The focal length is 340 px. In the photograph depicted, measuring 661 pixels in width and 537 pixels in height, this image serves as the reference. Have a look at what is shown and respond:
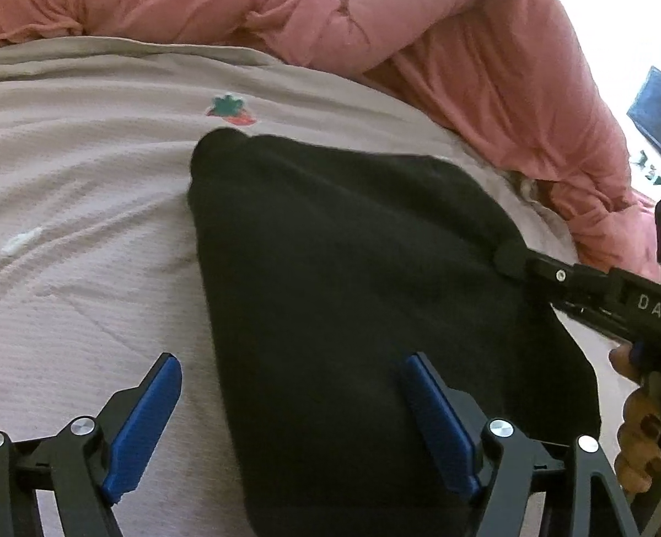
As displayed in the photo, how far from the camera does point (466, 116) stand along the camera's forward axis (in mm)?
498

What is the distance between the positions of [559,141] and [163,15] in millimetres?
599

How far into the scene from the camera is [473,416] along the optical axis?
0.268 feet

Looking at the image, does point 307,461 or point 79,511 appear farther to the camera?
point 307,461

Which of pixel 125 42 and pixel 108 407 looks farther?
pixel 125 42

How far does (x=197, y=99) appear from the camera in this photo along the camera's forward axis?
306 mm

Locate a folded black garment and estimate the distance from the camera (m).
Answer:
[345,307], 0.142 m

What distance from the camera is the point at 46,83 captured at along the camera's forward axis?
227 mm

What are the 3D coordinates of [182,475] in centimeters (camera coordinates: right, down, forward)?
(-5.9, 8.7, 11.3)

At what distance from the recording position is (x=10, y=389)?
96 mm

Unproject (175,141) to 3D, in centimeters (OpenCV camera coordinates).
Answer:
(-12.4, -10.5, 24.3)

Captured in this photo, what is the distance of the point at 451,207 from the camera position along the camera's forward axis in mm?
191

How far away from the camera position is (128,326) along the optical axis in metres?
0.15

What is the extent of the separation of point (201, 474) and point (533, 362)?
16.9 cm

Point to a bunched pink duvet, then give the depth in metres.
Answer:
(290, 16), 0.349 metres

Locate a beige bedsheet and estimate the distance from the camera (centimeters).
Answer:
(15,252), 13.5 centimeters

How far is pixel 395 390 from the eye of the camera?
4.65 inches

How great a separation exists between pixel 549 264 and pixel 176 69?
0.41 m

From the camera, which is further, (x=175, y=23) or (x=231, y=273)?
(x=175, y=23)

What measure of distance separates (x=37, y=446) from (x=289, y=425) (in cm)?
8.2
